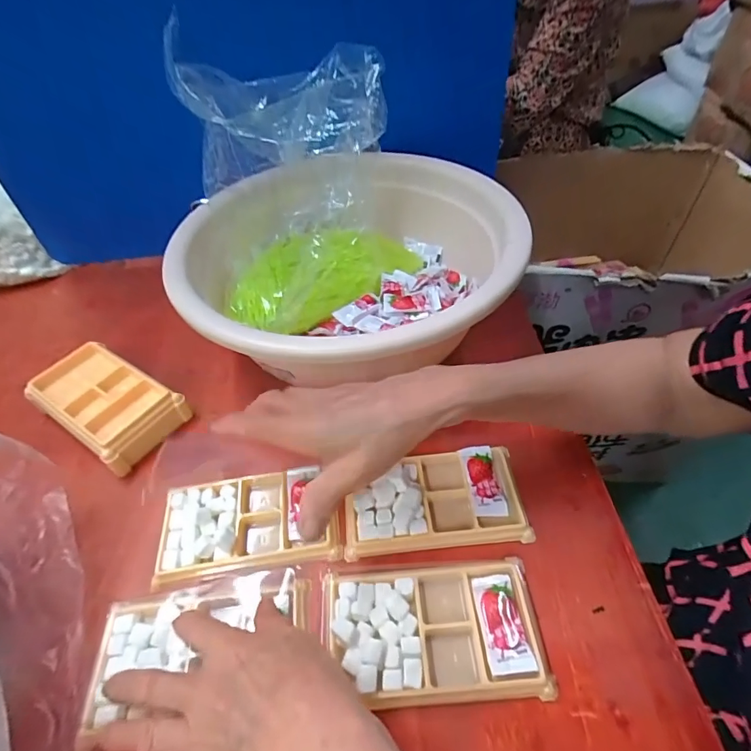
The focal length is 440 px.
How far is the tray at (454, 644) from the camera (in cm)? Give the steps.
Opposite edges: (325, 642), (538, 624)
Physical size ≈ 13.6 cm
Apparent size = √((538 − 325)² + (642 − 624)²) = 214 px
Depth = focal length × physical size / apparent size = 440 × 13.6 / 214 = 28.0 cm
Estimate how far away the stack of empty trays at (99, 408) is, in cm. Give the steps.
Opposite edges: (62, 358), (162, 443)
Physical size ≈ 12.4 cm
Apparent size = √((162 − 62)² + (443 − 358)²) = 131 px
Depth = focal length × physical size / apparent size = 440 × 12.4 / 131 = 41.6 cm
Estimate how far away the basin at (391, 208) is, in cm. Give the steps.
Opposite edges: (161, 280), (533, 242)
Physical size ≈ 37.2 cm
Apparent size = √((533 − 161)² + (280 − 242)²) = 374 px
Depth = focal length × physical size / apparent size = 440 × 37.2 / 374 = 43.8 cm
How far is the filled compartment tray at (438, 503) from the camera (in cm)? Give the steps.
Opposite edges: (344, 510), (518, 493)
Physical size ≈ 13.4 cm
Apparent size = √((518 − 344)² + (510 − 493)²) = 175 px
Depth = focal length × physical size / apparent size = 440 × 13.4 / 175 = 33.7 cm
